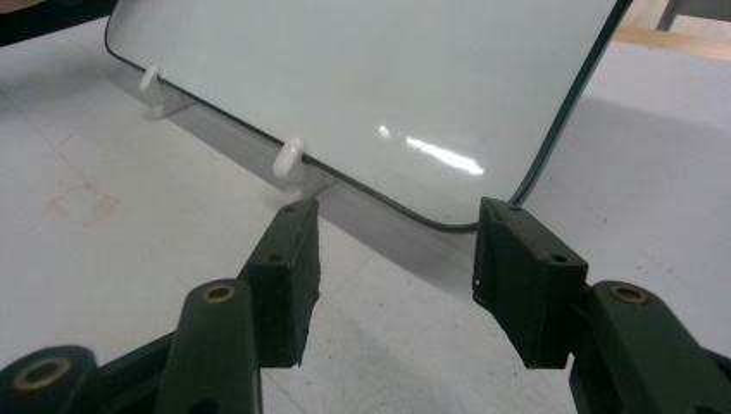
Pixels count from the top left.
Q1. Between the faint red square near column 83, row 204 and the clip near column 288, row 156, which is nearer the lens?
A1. the clip

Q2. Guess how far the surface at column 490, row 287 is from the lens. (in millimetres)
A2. 95 millimetres

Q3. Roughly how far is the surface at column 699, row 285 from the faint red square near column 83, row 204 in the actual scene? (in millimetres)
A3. 336 millimetres

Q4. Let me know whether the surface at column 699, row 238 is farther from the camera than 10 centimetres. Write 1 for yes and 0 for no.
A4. 1

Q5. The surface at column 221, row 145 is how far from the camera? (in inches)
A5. 10.6 inches

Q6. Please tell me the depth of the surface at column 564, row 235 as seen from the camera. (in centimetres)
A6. 18.9 centimetres

